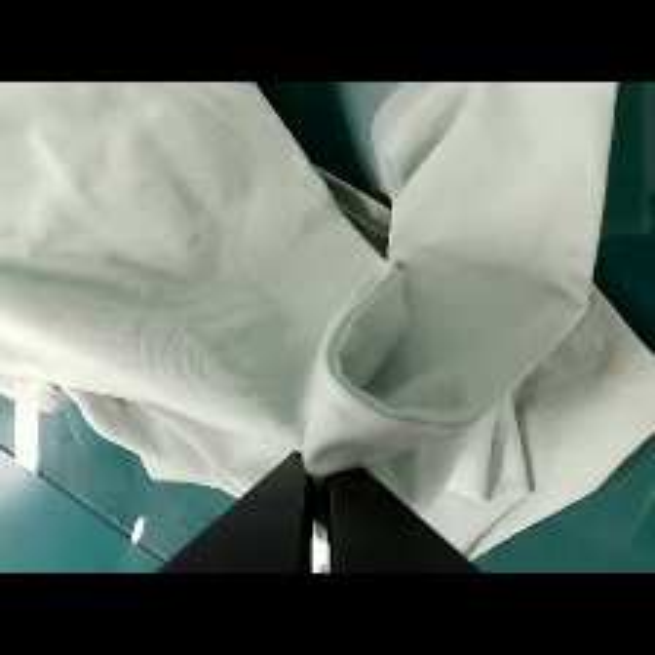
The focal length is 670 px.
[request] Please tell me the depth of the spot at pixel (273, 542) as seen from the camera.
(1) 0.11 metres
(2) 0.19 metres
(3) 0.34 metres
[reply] (1) 0.11 metres
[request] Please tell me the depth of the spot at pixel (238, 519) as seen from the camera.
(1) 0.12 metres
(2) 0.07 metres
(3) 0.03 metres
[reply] (1) 0.12 metres
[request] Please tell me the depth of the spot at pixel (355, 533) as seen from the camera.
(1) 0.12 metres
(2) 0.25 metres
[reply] (1) 0.12 metres
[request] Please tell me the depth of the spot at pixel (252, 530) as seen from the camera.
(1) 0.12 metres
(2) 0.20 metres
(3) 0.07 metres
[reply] (1) 0.12 metres
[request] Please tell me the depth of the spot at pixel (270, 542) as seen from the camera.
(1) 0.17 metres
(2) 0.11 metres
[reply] (2) 0.11 metres
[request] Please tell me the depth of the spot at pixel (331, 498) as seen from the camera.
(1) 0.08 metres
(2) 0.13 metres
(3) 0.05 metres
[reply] (2) 0.13 metres
